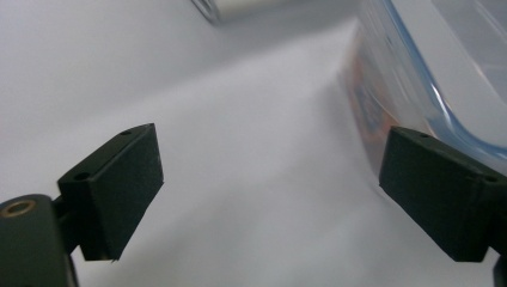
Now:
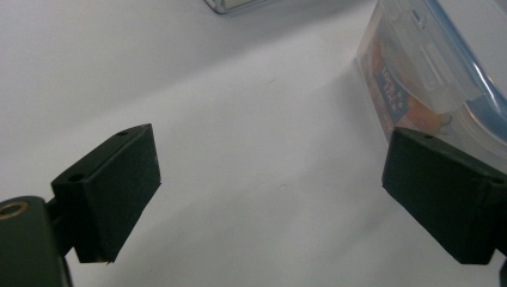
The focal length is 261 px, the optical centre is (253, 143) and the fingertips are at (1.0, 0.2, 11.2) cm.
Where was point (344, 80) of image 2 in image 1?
[327, 92]
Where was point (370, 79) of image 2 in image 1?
[350, 92]
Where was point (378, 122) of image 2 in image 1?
[357, 131]
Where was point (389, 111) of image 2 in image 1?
[366, 122]
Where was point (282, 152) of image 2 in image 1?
[271, 156]
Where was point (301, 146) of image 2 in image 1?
[288, 151]
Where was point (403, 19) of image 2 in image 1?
[379, 42]
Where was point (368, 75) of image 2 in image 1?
[350, 89]
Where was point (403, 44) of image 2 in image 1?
[378, 65]
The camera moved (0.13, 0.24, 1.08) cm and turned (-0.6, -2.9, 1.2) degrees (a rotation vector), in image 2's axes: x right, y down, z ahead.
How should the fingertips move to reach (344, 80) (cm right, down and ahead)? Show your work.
In image 1: (327, 92)
Lens distortion: small
With the camera's turn undone = (327, 92) rotated by (0.6, 2.9, -1.2) degrees = (341, 87)
Disparity in y = 87 - 80 = 7 px, too small to triangulate
Estimated depth ~ 17.4 cm
Right of the camera = (x - centre x) * depth / focal length = (344 - 253) * 17.4 / 261 = 6.1 cm
Down from the camera = (y - centre y) * depth / focal length = (80 - 143) * 17.4 / 261 = -4.2 cm
Offset = (right, down, depth) - fingertips = (6.1, -4.2, 17.4) - (1.0, 0.2, 11.2) = (5.1, -4.4, 6.2) cm
Between the fingers? no
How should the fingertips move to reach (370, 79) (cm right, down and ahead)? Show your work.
In image 1: (350, 92)
Lens distortion: small
With the camera's turn undone = (350, 92) rotated by (0.6, 2.9, -1.2) degrees = (364, 86)
Disparity in y = 86 - 79 = 7 px, too small to triangulate
Estimated depth ~ 16.2 cm
Right of the camera = (x - centre x) * depth / focal length = (370 - 253) * 16.2 / 261 = 7.3 cm
Down from the camera = (y - centre y) * depth / focal length = (79 - 143) * 16.2 / 261 = -4.0 cm
Offset = (right, down, depth) - fingertips = (7.3, -4.0, 16.2) - (1.0, 0.2, 11.2) = (6.3, -4.2, 5.0) cm
Between the fingers? no
